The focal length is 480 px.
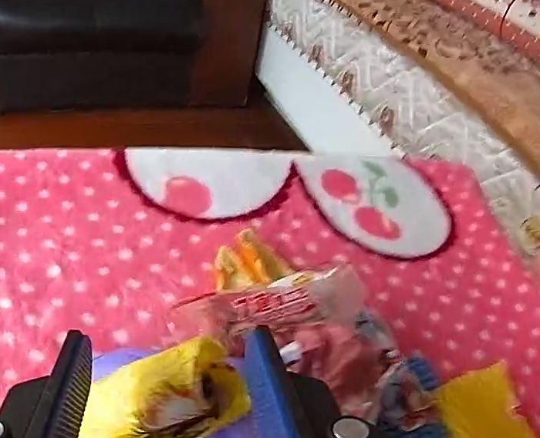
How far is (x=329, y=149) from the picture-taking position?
3.558 feet

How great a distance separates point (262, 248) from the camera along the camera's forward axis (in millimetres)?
267

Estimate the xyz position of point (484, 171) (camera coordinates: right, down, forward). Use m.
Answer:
(0.328, -0.069, 0.665)

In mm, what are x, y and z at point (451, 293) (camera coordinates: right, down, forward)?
(122, 48, 297)

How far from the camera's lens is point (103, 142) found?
1.177 meters

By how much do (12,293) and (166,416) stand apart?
0.441ft

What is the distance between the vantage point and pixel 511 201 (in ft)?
2.047

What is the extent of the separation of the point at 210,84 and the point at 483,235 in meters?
1.123

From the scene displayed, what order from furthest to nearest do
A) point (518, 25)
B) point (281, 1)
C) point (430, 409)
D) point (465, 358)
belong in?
point (281, 1) → point (518, 25) → point (465, 358) → point (430, 409)

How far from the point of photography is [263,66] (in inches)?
53.93

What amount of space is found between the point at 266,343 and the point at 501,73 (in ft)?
2.476

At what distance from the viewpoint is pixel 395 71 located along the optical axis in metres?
0.826

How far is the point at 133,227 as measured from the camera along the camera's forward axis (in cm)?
27.2

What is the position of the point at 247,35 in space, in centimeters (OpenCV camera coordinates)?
(-4.9, -51.9, 127.8)

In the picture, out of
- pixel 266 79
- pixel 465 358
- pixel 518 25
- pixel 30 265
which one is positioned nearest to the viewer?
pixel 30 265

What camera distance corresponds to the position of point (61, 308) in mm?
219

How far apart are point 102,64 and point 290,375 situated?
4.064 feet

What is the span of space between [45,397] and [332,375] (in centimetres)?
9.6

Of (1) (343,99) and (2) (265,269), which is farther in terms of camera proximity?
(1) (343,99)

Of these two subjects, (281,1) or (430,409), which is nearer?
(430,409)

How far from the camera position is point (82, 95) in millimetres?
1204

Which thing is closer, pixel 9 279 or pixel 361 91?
pixel 9 279

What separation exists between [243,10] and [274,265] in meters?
1.131
